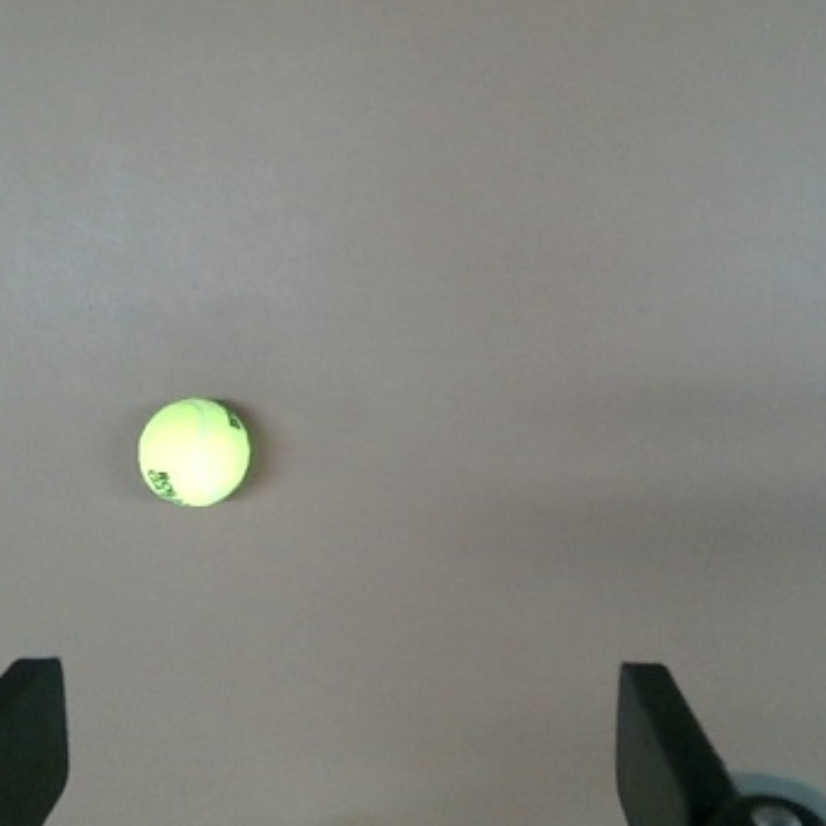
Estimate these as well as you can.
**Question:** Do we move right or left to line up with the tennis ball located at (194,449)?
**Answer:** left

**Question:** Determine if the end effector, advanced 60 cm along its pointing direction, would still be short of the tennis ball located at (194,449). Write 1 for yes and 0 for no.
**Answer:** 0

